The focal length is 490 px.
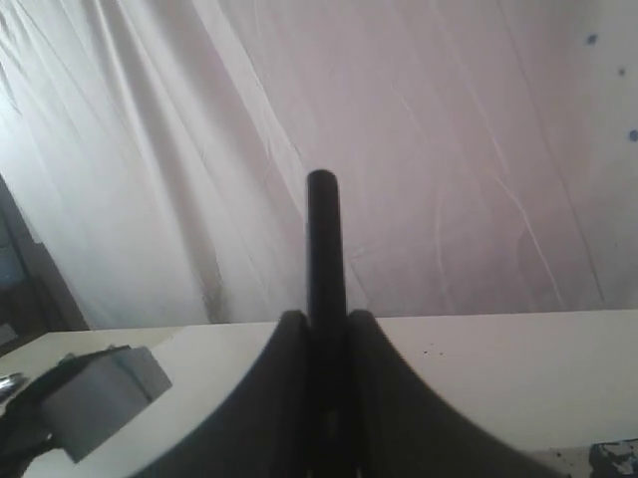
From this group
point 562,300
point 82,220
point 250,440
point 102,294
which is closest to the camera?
point 250,440

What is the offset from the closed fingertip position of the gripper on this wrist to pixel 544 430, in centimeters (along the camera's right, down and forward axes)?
(16.7, 12.5, 24.8)

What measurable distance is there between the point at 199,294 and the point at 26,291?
4.362 feet

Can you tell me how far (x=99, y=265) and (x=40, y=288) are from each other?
78.5 cm

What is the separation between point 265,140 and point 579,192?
1.596ft

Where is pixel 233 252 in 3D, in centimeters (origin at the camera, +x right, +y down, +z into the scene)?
(-17.8, 7.4, 103.9)

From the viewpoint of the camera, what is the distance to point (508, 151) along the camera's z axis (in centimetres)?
58.5

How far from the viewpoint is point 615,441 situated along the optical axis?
308 millimetres

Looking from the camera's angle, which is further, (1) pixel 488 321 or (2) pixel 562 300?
(2) pixel 562 300

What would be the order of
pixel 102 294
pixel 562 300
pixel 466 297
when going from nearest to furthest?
pixel 562 300 → pixel 466 297 → pixel 102 294

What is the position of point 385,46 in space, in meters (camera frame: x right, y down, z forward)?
(0.086, -0.219, 0.630)

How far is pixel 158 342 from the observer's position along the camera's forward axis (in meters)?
1.087

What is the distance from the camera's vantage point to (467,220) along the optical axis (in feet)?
2.148

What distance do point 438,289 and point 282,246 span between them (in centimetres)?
31.5

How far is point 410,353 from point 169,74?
684mm

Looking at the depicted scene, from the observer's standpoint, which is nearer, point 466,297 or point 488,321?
point 488,321

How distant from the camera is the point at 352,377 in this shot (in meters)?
0.096

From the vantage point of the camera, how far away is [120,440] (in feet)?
2.217

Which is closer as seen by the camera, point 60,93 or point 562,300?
point 562,300

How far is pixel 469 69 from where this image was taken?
0.577 meters

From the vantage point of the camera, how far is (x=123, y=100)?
42.93 inches

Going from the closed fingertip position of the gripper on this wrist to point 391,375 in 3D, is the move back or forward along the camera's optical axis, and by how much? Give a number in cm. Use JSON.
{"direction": "back", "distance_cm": 3.4}

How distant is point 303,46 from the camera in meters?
0.709

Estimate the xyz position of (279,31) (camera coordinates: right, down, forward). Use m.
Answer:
(-0.056, -0.274, 0.725)

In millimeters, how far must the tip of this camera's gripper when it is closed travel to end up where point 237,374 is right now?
641

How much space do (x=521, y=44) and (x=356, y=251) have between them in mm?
395

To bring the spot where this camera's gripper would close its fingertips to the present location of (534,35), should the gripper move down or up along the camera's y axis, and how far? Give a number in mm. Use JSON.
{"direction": "up", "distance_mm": 226}
